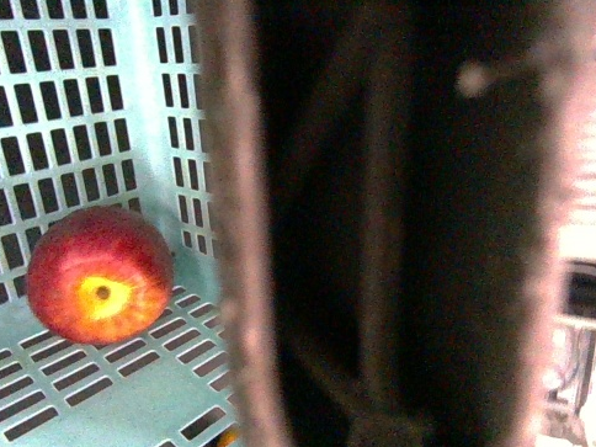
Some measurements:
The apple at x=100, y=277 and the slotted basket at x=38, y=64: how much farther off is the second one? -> 35 millimetres more distance.
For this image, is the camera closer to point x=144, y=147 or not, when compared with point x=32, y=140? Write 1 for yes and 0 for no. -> 0
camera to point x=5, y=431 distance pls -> Point x=5, y=431 sits about 227 millimetres away.
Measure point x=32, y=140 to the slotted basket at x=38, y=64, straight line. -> Around 41 millimetres.
